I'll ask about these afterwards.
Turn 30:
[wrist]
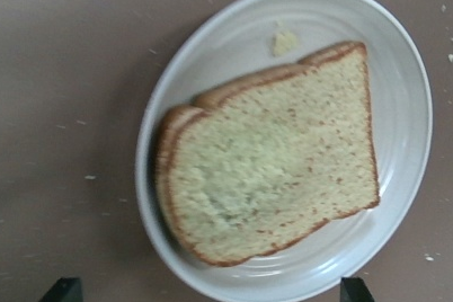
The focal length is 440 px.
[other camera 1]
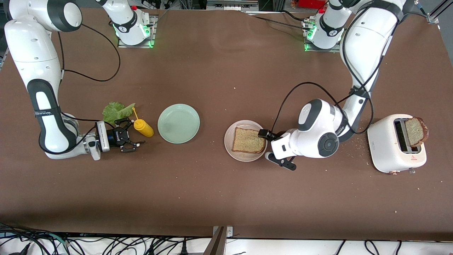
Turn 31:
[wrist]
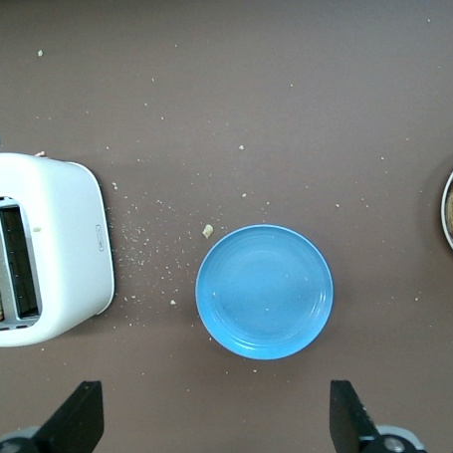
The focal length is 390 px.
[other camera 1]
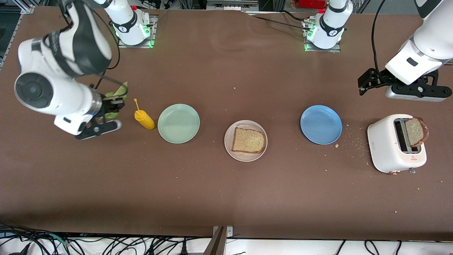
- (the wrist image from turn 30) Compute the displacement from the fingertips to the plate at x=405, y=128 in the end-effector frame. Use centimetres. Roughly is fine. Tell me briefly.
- 12 centimeters to the right, 5 centimeters up and 14 centimeters forward.
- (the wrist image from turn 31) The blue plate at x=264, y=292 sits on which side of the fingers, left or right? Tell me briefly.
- Right, that's it.
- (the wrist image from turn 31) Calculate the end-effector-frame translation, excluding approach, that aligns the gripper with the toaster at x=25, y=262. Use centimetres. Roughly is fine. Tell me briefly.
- Approximately 24 centimeters to the left and 2 centimeters up.
